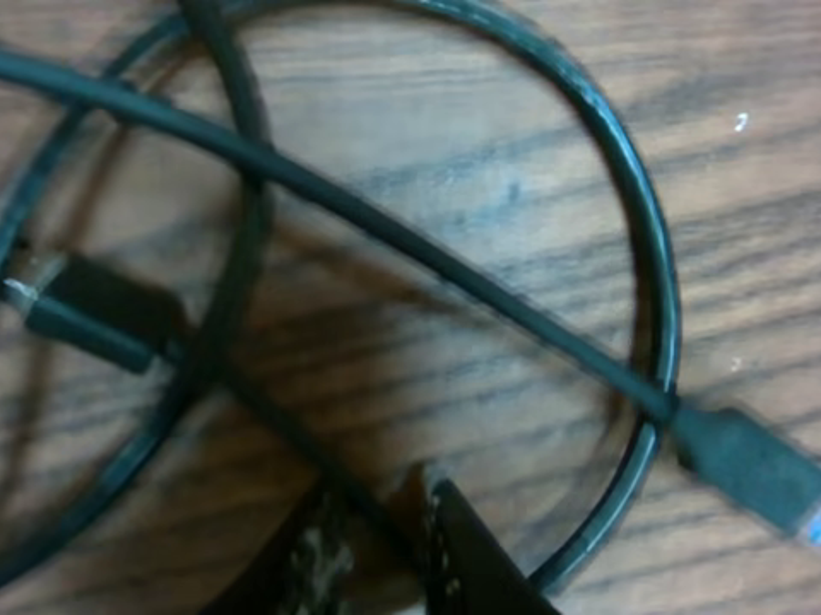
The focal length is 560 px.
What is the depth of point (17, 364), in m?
0.093
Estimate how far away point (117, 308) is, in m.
0.086
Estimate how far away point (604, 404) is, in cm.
10.1
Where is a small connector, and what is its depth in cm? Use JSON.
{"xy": [775, 480], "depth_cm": 9.0}
